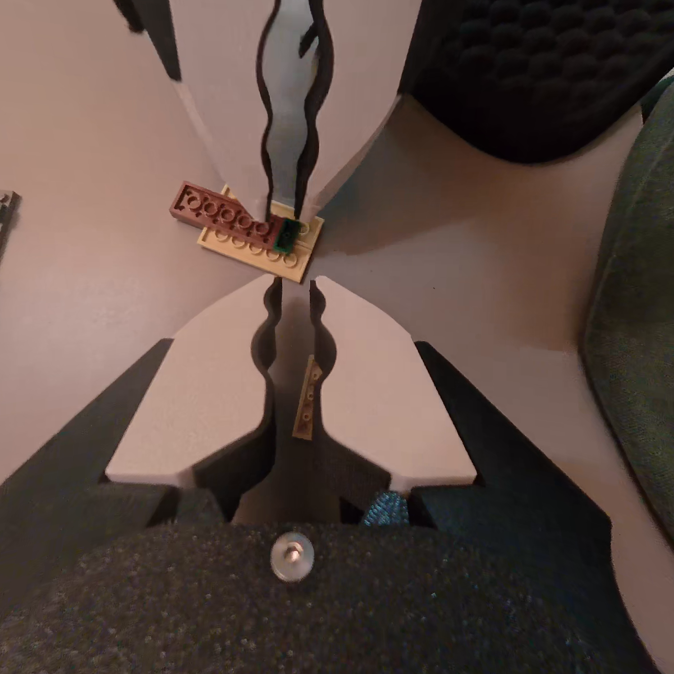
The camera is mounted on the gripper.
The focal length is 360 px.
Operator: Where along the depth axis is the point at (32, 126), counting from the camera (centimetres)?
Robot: 15.1 centimetres
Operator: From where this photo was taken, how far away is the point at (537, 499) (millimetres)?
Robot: 67 millimetres
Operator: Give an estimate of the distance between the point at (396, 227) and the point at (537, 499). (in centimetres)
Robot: 12.9 centimetres
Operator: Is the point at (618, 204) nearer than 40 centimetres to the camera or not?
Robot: yes
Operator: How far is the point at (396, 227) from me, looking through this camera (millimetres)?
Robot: 169 millimetres
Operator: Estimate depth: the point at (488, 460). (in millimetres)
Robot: 72 millimetres
